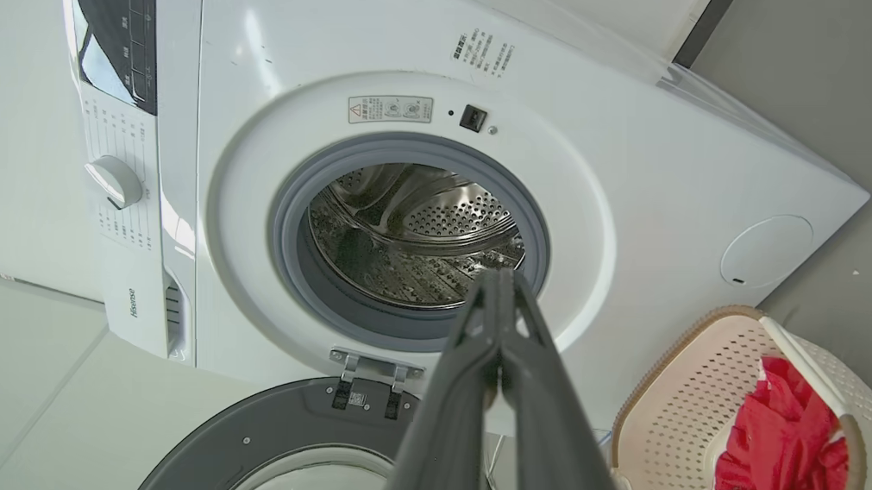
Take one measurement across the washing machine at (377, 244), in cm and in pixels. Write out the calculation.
True size ≈ 91.1 cm
Endpoints: (100, 264), (855, 211)
Size in the image = √((855 - 100)² + (264 - 211)²) = 757 px
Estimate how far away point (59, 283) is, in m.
1.503
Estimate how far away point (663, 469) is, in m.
0.589
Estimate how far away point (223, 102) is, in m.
0.388
